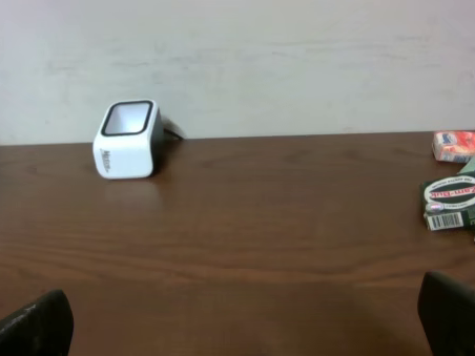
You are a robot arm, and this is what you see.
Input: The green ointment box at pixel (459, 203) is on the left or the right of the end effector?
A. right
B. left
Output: A.
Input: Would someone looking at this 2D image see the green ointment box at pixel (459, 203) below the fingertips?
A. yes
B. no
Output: B.
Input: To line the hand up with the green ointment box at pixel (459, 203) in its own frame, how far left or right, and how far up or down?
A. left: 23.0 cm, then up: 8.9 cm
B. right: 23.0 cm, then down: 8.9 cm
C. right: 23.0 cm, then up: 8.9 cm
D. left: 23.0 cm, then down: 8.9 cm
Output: B.
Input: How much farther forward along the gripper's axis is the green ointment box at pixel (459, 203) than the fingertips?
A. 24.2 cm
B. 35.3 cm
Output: A.
